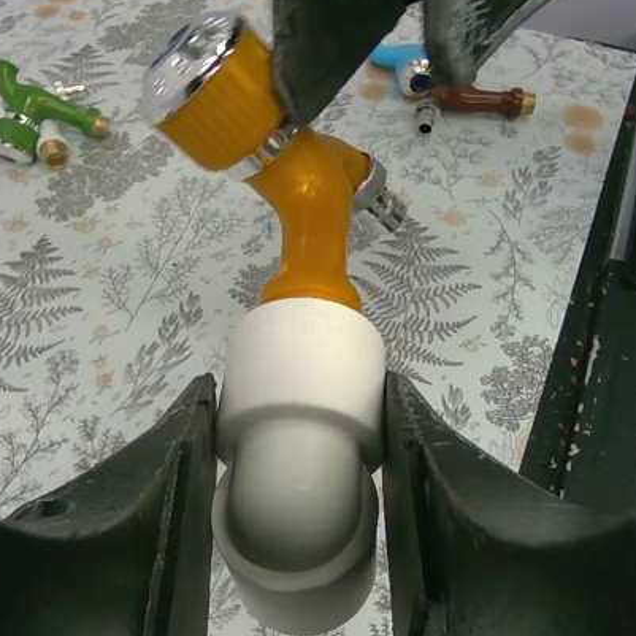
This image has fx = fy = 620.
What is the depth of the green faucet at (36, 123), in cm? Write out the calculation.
True size ≈ 6.8 cm
Edges: (17, 160), (52, 94)
Size in the image = sqrt((52 - 17)^2 + (160 - 94)^2) = 75 px
Depth = focal length * true size / size in the image = 620 * 6.8 / 75 = 56.2 cm
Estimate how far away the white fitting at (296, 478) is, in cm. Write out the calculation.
True size ≈ 6.8 cm
Edges: (290, 633), (305, 299)
Size in the image = sqrt((305 - 290)^2 + (633 - 299)^2) = 334 px
Depth = focal length * true size / size in the image = 620 * 6.8 / 334 = 12.6 cm
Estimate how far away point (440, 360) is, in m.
0.432
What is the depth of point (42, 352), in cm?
43.9
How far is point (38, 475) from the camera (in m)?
0.386
